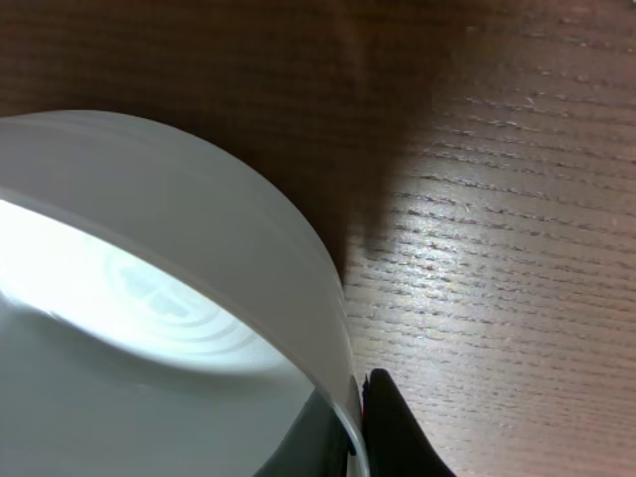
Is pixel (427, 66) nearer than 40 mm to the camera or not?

no

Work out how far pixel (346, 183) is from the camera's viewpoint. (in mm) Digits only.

93

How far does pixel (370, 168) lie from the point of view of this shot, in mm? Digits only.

90

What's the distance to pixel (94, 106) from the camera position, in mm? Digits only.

92

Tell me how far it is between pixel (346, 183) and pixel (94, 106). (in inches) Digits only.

2.1

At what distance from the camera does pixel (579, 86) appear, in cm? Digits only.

7.3

